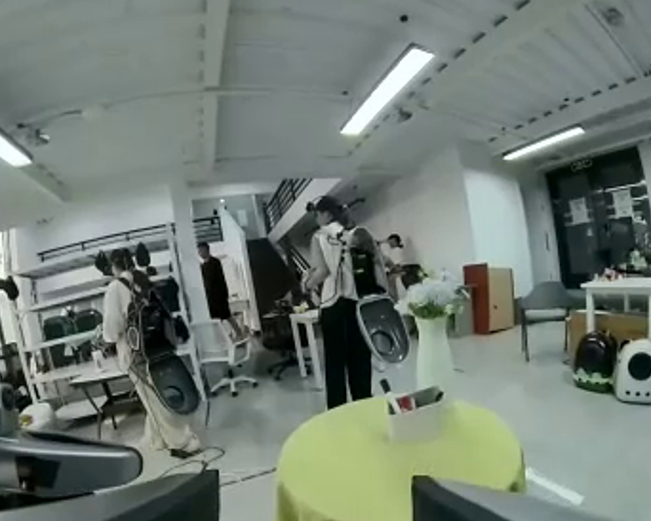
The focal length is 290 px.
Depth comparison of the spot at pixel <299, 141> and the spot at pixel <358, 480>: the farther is the spot at pixel <299, 141>.
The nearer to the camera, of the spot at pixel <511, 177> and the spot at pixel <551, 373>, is the spot at pixel <551, 373>.
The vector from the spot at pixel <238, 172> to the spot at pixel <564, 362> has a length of four hundred twenty centimetres.
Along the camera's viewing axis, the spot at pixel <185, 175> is three hundred fifty centimetres out.
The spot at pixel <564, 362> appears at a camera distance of two hundred fourteen centimetres.
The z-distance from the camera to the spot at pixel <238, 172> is three hundred seventy-three centimetres.
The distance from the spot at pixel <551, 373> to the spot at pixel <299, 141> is three hundred sixty-five centimetres.
